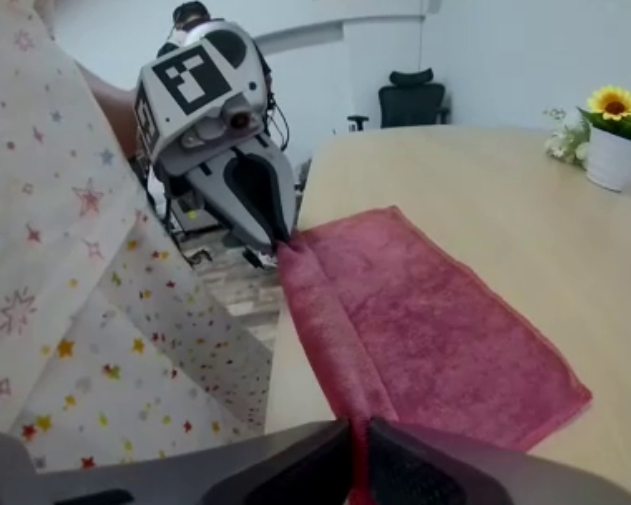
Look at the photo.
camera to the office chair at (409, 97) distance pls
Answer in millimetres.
The camera is 1773mm from the office chair at (409, 97).
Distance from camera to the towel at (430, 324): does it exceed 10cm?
Yep
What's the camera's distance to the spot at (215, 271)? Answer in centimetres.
The depth is 180.7cm.
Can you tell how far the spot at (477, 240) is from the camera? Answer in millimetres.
216mm.
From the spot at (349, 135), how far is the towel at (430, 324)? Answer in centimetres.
Around 73.4cm, point to point.
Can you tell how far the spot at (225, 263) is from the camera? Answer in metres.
1.860m, roughly.
